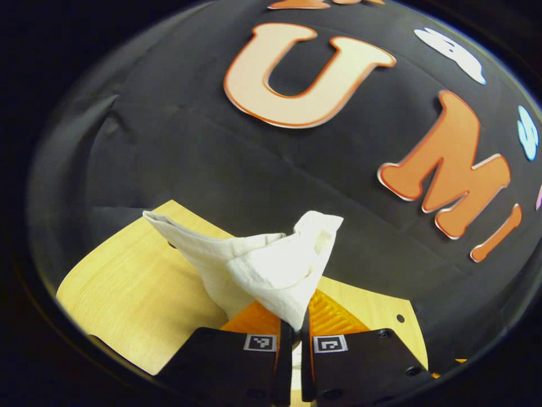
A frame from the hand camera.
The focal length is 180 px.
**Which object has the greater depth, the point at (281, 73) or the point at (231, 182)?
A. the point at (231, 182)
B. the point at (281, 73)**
A

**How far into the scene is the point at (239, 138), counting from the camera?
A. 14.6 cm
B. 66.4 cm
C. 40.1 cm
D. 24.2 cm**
C

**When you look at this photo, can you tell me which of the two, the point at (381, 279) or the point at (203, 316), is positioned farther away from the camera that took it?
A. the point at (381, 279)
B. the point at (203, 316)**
A

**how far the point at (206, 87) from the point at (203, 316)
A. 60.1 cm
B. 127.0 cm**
A

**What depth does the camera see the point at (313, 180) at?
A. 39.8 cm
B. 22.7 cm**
A

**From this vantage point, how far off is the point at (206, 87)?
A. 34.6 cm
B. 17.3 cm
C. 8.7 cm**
A

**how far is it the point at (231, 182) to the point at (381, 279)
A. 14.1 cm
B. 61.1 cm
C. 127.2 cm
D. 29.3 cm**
B

